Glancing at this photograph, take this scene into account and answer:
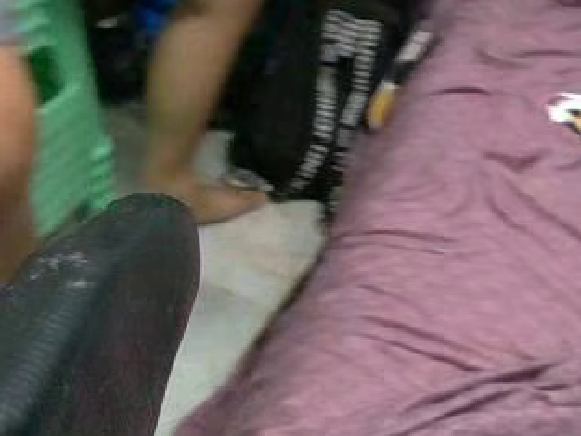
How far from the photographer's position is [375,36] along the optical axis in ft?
4.142

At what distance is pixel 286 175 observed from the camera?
4.284ft

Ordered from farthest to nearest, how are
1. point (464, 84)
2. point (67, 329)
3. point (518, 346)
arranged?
1. point (464, 84)
2. point (518, 346)
3. point (67, 329)

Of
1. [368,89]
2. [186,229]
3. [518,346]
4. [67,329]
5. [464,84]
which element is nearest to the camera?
[67,329]

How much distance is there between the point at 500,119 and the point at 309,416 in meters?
0.479

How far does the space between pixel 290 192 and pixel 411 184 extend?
578mm

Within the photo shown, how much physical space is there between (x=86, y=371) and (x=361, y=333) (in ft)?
1.691

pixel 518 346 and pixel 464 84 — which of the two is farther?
pixel 464 84

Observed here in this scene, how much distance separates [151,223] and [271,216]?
119.7cm

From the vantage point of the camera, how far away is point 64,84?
100.6 cm

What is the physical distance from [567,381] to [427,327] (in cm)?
11.1

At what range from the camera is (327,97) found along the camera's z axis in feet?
4.226

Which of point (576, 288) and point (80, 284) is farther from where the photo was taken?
point (576, 288)

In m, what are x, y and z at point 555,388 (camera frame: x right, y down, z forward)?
(0.187, 0.122, 0.519)

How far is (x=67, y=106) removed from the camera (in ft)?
3.327

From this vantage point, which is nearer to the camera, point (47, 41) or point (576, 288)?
point (576, 288)

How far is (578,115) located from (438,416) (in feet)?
1.751

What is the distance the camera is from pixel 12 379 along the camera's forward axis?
62 mm

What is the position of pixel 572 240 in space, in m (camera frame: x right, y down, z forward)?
(0.268, 0.022, 0.693)

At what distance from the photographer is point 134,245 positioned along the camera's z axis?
8.3 cm

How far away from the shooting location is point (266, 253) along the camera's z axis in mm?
1218

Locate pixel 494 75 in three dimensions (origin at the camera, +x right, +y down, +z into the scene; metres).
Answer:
(0.258, -0.180, 0.930)

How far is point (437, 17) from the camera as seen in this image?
1.127m
